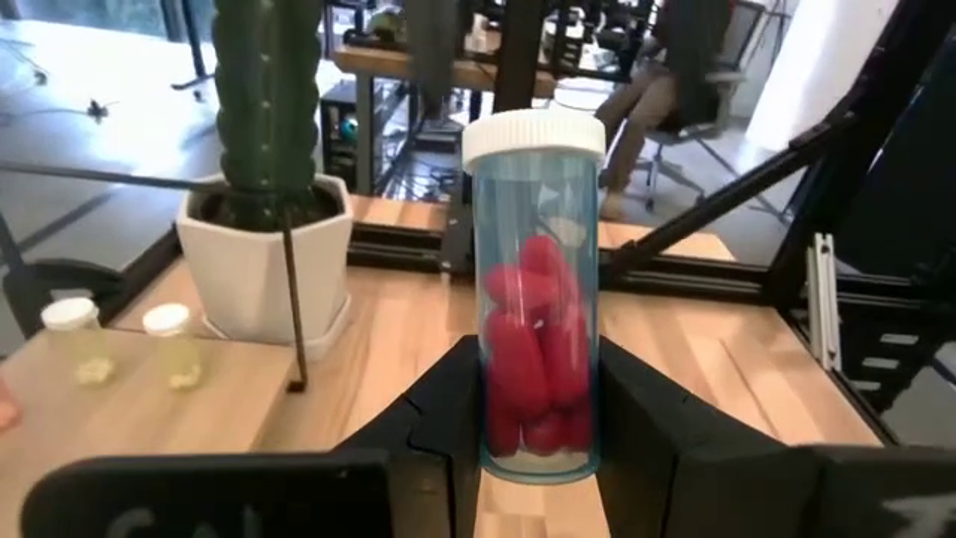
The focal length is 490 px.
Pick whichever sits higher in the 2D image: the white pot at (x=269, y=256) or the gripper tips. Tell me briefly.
In the 2D image, the white pot at (x=269, y=256) appears higher than the gripper tips.
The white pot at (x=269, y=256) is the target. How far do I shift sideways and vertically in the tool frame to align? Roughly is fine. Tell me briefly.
Go 7 inches left and 2 inches down.
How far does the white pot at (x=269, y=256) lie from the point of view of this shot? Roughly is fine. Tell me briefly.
About 14 inches.
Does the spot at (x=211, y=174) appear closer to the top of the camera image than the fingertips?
Yes.
